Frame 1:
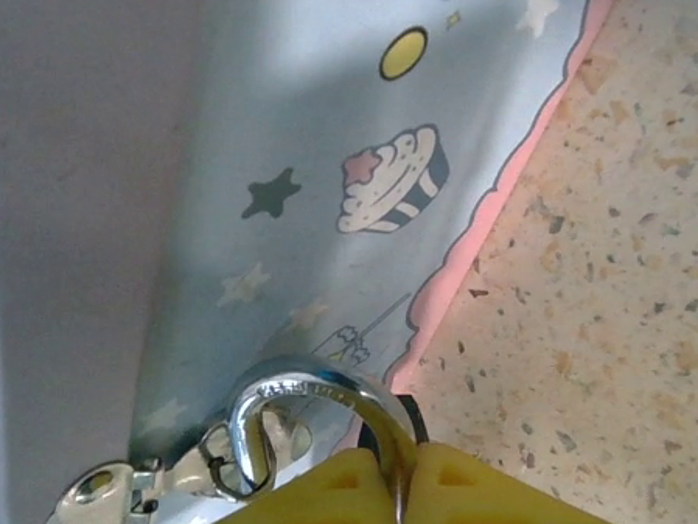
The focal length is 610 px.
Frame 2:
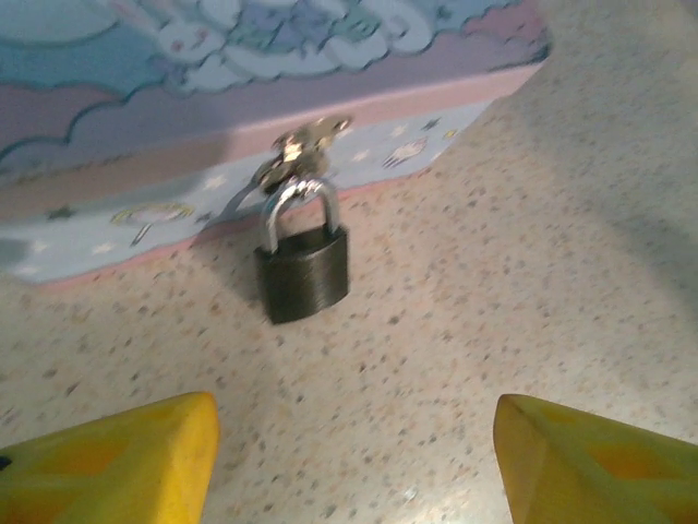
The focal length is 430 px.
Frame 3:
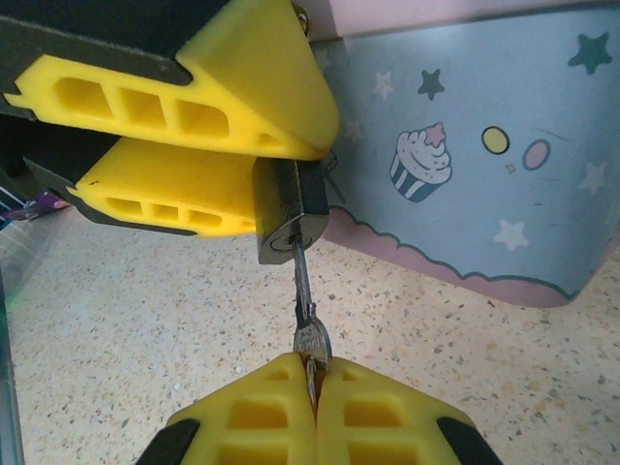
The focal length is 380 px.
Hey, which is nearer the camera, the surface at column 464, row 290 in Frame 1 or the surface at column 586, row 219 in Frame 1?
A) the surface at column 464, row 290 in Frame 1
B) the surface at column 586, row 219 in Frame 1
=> B
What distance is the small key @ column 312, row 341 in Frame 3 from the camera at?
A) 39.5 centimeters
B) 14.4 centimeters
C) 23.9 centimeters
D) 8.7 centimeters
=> D
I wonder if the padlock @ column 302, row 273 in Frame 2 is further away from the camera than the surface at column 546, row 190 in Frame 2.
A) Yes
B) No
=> B
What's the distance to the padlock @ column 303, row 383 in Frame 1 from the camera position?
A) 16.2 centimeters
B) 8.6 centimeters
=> B
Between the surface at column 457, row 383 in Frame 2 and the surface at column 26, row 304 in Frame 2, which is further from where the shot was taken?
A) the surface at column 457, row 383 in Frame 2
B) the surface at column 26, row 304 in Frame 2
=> A
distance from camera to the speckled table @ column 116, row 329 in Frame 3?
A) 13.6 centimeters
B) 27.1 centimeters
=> B
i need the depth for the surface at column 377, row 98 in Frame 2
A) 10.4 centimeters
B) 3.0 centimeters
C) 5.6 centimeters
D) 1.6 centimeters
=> A
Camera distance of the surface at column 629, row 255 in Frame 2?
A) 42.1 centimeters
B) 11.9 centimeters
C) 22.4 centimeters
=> C
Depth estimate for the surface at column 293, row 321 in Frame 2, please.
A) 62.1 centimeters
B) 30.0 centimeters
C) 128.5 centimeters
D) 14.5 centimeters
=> D
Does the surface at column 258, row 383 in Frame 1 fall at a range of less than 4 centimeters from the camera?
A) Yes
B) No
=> B
